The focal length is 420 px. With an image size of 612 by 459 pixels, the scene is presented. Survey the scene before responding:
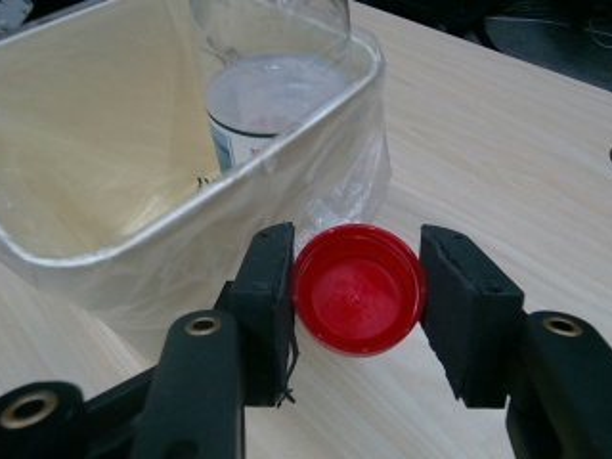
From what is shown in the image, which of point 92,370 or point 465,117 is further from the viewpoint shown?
point 465,117

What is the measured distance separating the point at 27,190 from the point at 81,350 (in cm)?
10.0

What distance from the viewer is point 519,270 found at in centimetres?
27.1

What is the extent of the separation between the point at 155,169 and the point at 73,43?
9.6 cm

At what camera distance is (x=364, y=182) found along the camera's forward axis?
180 millimetres

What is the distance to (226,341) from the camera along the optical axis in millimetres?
65

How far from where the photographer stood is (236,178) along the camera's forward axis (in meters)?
0.13

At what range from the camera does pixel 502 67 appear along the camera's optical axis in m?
0.42

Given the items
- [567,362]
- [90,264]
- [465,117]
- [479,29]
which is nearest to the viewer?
[567,362]

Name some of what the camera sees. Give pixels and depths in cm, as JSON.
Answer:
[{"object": "red cap", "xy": [356, 287], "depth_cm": 9.6}]

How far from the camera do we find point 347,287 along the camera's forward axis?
0.315ft

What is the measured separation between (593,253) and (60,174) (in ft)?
1.14

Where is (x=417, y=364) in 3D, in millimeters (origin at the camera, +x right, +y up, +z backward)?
(65, -78, -236)

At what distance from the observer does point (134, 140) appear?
0.28 metres

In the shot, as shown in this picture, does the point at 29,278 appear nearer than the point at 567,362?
No

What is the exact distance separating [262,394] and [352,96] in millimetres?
118

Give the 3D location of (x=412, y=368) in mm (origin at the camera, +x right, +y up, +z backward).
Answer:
(61, -79, -236)

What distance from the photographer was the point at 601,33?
1535 mm
